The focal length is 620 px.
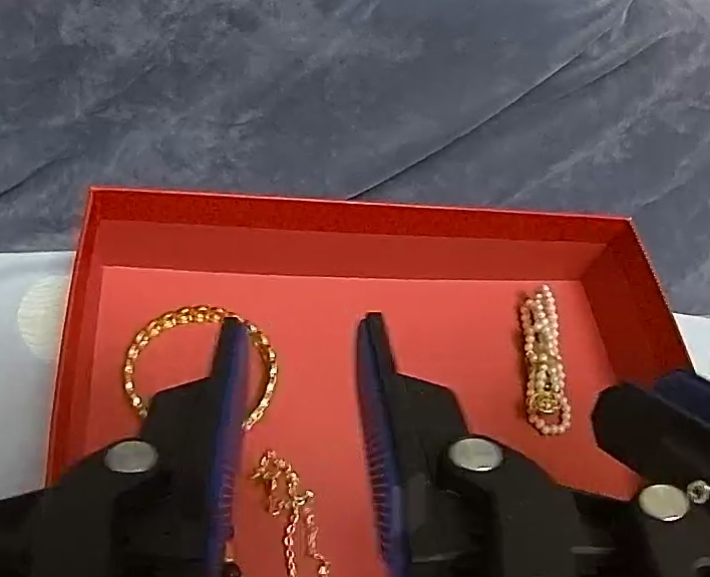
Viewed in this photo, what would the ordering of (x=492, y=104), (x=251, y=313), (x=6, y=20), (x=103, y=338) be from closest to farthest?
(x=103, y=338), (x=251, y=313), (x=6, y=20), (x=492, y=104)

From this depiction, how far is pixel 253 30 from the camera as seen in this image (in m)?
0.573

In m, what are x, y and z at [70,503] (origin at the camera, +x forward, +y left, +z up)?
(0.073, 0.036, -0.030)

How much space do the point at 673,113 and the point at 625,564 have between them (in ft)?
2.547

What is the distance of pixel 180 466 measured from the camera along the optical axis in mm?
89

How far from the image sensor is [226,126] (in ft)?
2.087

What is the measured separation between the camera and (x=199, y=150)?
64.9 centimetres

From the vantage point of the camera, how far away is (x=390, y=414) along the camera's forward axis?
0.094 m

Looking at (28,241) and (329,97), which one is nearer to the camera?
(329,97)

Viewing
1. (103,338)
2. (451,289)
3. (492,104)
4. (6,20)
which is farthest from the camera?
(492,104)

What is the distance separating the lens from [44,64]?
0.564 m

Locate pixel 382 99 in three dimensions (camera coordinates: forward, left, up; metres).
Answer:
(0.636, -0.031, 0.198)

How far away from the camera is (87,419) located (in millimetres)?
211

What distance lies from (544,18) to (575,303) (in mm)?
434

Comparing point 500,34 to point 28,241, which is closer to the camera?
point 500,34

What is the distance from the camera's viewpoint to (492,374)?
0.270 meters

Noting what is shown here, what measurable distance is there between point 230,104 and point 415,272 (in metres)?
0.419

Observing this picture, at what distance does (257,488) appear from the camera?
0.219 meters

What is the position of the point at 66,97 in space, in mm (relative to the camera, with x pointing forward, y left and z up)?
(595, 311, 198)

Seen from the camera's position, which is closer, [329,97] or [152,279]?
[152,279]

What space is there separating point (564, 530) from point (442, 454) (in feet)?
0.068

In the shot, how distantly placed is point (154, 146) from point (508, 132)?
40.3 cm

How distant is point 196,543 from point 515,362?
0.219 metres
